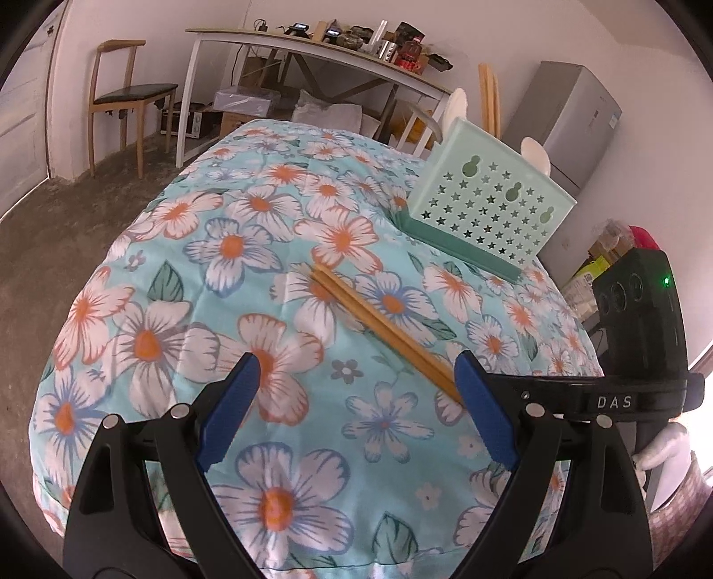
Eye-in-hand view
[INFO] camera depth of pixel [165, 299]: 12.6cm
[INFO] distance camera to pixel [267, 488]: 8.9cm
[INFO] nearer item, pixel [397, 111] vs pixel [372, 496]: pixel [372, 496]
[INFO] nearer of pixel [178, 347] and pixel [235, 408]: pixel [235, 408]
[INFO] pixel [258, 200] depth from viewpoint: 20.4cm
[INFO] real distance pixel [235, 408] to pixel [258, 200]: 16.9cm
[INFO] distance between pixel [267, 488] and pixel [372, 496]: 4.8cm
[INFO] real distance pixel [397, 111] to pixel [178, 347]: 219.1cm
